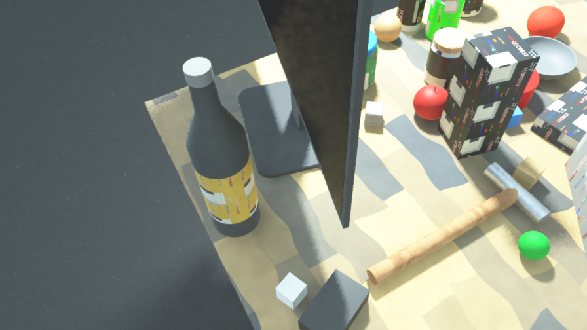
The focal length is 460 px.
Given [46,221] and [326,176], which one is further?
[46,221]

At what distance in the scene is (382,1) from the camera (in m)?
2.15

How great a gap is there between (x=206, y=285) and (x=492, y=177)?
2.894 feet

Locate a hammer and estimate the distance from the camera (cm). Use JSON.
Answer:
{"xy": [464, 224], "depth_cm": 67.1}

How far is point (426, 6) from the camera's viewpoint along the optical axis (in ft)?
3.43

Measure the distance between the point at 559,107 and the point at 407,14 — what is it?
34.9 cm

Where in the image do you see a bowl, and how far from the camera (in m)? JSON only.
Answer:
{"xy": [552, 57], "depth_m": 0.910}

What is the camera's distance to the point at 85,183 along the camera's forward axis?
156.5 centimetres

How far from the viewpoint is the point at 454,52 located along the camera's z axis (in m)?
0.81

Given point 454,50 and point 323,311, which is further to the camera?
point 454,50

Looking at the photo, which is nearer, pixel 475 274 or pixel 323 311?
pixel 323 311

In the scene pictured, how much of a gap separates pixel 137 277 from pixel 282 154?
0.79 meters

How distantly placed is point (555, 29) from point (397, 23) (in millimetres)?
311

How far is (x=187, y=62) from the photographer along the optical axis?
1.611 feet

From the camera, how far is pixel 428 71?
2.844 ft

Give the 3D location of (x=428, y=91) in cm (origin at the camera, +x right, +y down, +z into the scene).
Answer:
(23.3, -12.7, 79.7)

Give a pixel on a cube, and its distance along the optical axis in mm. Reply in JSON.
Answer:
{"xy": [528, 173], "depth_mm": 713}

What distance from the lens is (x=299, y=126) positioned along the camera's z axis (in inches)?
31.81

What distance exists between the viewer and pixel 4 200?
60.46 inches

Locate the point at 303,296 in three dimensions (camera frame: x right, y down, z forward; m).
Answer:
(0.014, 0.181, 0.633)

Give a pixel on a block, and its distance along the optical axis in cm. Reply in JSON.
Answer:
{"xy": [335, 304], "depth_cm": 59.9}
